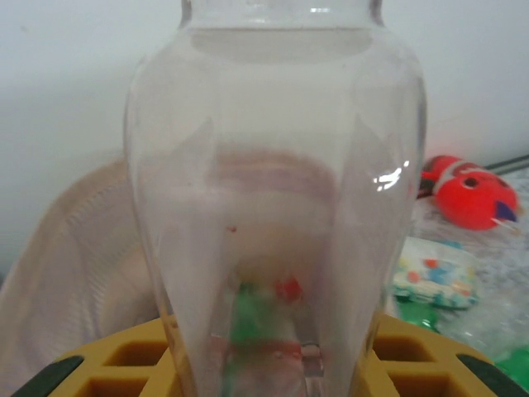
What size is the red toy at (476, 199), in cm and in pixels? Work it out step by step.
Physical size ≈ 16.2 cm
Edges: (422, 175), (516, 217)
Size in pixels = √((516 − 422)² + (217 − 175)²) = 103 px
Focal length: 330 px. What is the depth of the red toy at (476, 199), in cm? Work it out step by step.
Depth = focal length × physical size / size in pixels = 330 × 16.2 / 103 = 51.9 cm
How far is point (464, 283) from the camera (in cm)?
44.7
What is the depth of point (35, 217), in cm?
46.5
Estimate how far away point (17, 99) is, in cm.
34.8
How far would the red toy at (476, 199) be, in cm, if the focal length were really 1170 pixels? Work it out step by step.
Depth = focal length × physical size / size in pixels = 1170 × 16.2 / 103 = 184.0 cm
